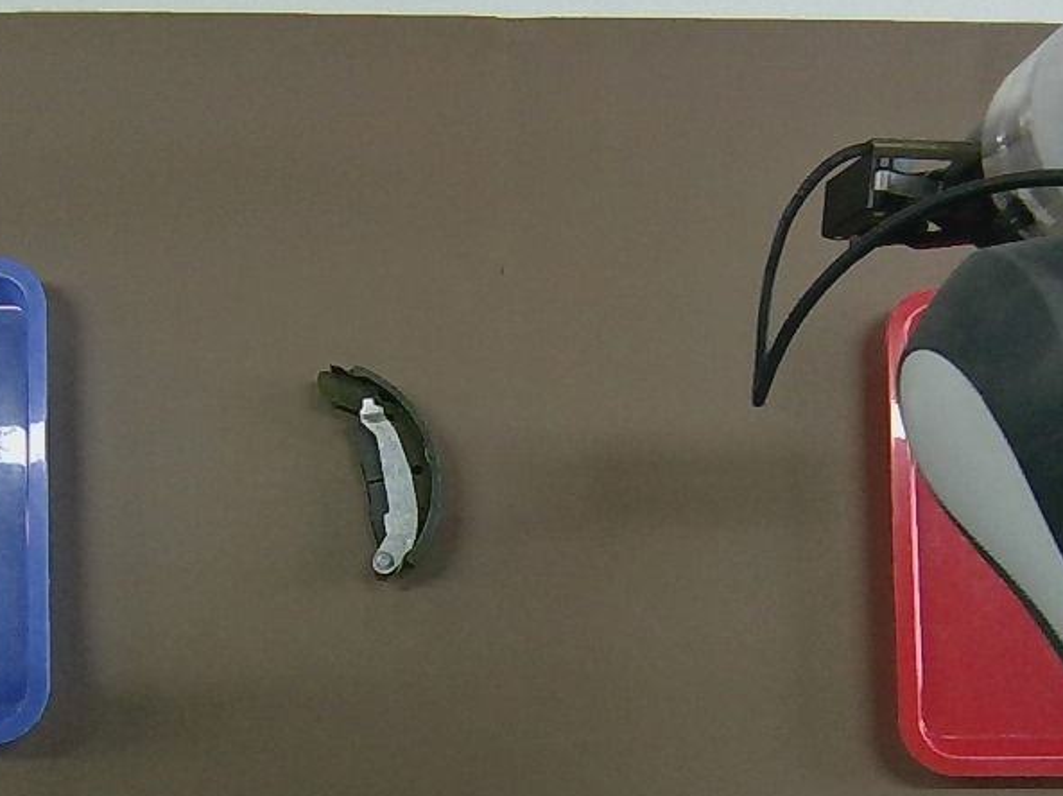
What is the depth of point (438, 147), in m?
0.889
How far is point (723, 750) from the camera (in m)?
0.842
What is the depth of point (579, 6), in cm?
90.6
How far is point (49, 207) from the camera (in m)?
0.885
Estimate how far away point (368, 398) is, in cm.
84.9
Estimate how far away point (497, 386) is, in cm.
87.4
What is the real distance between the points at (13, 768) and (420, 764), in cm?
27.8
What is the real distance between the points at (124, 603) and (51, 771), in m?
0.125
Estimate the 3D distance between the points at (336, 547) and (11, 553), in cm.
22.3
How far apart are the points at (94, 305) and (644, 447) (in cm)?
40.7
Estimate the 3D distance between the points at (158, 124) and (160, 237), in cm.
8.4
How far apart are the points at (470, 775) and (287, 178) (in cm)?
44.6
